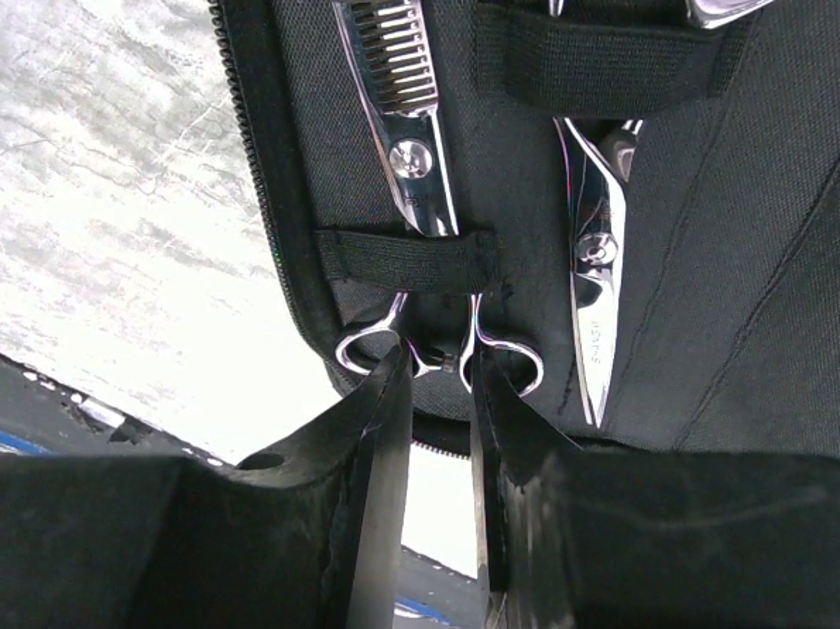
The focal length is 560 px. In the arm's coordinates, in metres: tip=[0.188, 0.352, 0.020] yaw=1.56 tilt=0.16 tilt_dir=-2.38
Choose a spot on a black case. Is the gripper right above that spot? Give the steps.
Black case: pixel (760, 319)
Where the gripper would land: (443, 352)
Offset right in the picture ≈ 0.076 m
Offset up in the picture ≈ 0.022 m
Picture right, in the arm's axes = (cos(yaw), sin(yaw)) = (cos(1.56), sin(1.56)) = (0.011, 1.000)
Picture up, in the arm's axes = (-sin(yaw), cos(yaw)) = (-1.000, 0.011)
Move = offset right * picture right + offset up * picture up = 0.076 * (0.011, 1.000) + 0.022 * (-1.000, 0.011) = (-0.021, 0.076) m
New position = tip + move = (0.188, 0.352) + (-0.021, 0.076) = (0.167, 0.428) m
Distance to move = sqrt((-0.021)^2 + 0.076^2) = 0.079 m
Lined up (within 0.02 m)? 0.079 >= 0.02, so no
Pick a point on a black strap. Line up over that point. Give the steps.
Black strap: pixel (459, 265)
Where the gripper would land: (443, 352)
Offset right in the picture ≈ 0.006 m
Offset up in the picture ≈ 0.034 m
Picture right, in the arm's axes = (cos(yaw), sin(yaw)) = (cos(1.56), sin(1.56)) = (0.011, 1.000)
Picture up, in the arm's axes = (-sin(yaw), cos(yaw)) = (-1.000, 0.011)
Move = offset right * picture right + offset up * picture up = 0.006 * (0.011, 1.000) + 0.034 * (-1.000, 0.011) = (-0.034, 0.006) m
New position = tip + move = (0.188, 0.352) + (-0.034, 0.006) = (0.154, 0.358) m
Distance to move = sqrt((-0.034)^2 + 0.006^2) = 0.035 m
Lined up before the move (within 0.02 m)? 0.035 >= 0.02, so no
